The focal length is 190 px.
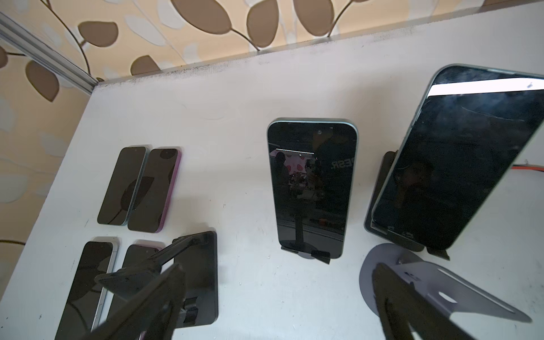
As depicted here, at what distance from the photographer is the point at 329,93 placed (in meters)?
0.353

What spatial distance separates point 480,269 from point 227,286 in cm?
31.5

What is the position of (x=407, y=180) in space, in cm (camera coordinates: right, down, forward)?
(12.4, 1.3, 18.0)

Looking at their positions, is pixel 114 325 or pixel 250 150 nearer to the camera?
pixel 114 325

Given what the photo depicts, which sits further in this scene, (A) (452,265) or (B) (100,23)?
(B) (100,23)

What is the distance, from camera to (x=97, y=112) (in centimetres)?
49.6

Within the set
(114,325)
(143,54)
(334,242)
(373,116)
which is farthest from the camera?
(143,54)

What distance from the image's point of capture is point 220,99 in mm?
412

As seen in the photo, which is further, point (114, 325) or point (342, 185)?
point (342, 185)

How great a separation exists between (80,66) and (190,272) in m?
0.530

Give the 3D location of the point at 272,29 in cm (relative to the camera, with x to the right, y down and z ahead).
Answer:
(-0.9, -26.5, 39.6)

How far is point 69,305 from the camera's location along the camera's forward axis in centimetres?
31.8

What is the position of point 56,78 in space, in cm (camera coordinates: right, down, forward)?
(-54.2, -20.1, 46.8)

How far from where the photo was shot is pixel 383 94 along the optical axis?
32.7cm

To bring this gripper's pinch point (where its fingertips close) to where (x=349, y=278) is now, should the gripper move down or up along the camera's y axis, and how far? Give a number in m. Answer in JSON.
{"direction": "down", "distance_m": 0.084}

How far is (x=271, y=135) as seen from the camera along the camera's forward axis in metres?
0.157

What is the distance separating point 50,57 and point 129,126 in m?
0.219

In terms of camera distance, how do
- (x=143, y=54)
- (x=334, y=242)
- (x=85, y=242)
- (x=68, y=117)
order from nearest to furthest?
(x=334, y=242), (x=85, y=242), (x=143, y=54), (x=68, y=117)

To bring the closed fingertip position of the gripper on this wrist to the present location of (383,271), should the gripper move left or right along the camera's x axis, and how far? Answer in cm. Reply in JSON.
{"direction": "right", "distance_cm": 5.0}

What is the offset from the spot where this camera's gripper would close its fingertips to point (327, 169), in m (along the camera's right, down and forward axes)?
(0.042, -0.048, 0.063)

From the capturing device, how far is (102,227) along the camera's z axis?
0.364 m

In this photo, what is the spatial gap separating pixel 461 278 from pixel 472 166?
0.270 feet

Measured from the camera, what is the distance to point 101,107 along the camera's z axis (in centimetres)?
49.8

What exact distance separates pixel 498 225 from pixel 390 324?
26.1 centimetres

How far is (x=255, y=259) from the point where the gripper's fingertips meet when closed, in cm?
20.3

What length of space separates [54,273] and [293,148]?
50.9 centimetres

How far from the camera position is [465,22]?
0.340 m
